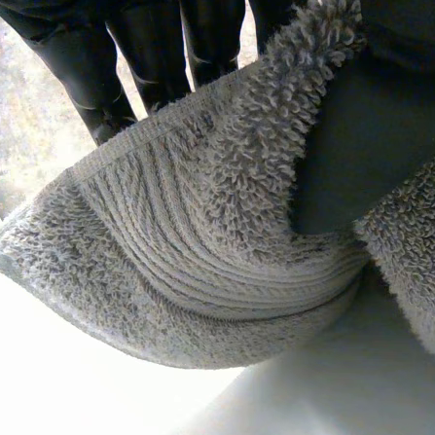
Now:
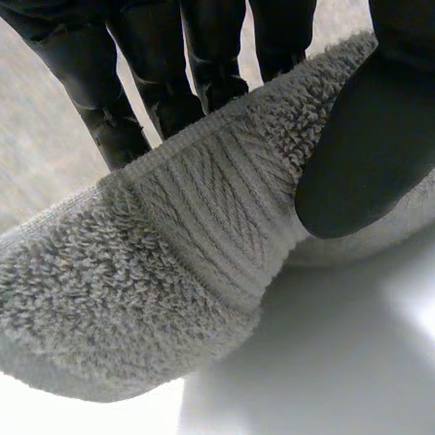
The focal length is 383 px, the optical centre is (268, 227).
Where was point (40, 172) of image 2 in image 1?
[64, 165]
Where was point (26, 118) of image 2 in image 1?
[74, 117]
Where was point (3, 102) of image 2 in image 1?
[61, 98]
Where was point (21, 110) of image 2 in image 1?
[73, 109]
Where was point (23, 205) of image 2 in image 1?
[37, 187]
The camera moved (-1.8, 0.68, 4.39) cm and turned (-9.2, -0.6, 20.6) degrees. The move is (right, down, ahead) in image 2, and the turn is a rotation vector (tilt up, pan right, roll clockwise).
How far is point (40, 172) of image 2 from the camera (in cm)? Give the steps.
Match in image 1: (64, 165)
Lens distortion: small
Corrected for the turn = (64, 165) rotated by (9.2, 0.6, -20.6) degrees = (44, 180)
Shift in y = 180 - 172 = 8 px, too small to triangulate
Depth ≈ 63.6 cm
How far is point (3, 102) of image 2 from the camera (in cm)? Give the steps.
Match in image 1: (61, 98)
Lens distortion: small
Corrected for the turn = (61, 98) rotated by (9.2, 0.6, -20.6) degrees = (11, 115)
Shift in y = 115 - 102 = 13 px
Pixels from centre = 115 - 227 = -112 px
Depth = (focal length · move down - pixels from centre · move ahead) / shift = (383 · 0.68 - (-112) · 4.39) / 13 = (260.44 - (-491.68)) / 13 = 752.12 / 13 = 57.9 cm
